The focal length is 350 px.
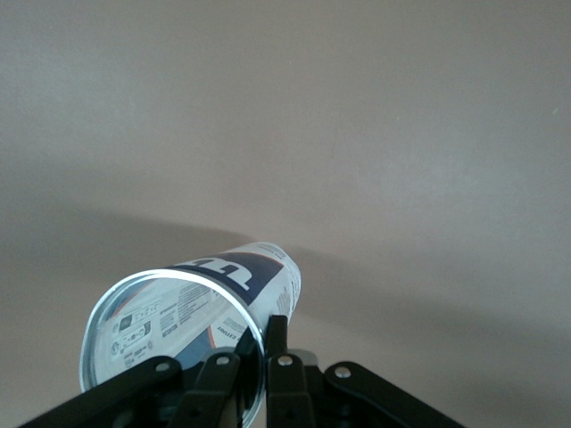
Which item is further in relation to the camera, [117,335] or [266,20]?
[266,20]

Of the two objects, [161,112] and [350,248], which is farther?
[350,248]

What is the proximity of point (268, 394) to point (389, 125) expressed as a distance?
1.150ft

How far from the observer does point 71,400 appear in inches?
3.77

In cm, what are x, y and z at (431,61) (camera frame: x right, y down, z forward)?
(15.9, -17.3, 38.1)

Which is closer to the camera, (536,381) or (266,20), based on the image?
(266,20)

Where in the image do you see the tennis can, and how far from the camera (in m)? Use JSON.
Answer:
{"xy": [193, 308], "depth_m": 0.225}

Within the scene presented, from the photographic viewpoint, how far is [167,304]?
0.654ft

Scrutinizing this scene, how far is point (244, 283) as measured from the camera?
0.15 meters

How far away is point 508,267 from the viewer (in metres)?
0.42

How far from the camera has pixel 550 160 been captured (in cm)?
40.5

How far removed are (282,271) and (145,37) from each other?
11.80 inches

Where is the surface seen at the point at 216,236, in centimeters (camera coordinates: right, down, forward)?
(-8.1, 2.1, 38.9)

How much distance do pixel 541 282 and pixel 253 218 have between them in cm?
36.2

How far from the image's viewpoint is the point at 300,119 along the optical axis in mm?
379

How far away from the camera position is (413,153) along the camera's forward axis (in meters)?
0.39

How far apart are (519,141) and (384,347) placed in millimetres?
291

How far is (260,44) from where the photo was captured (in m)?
0.37
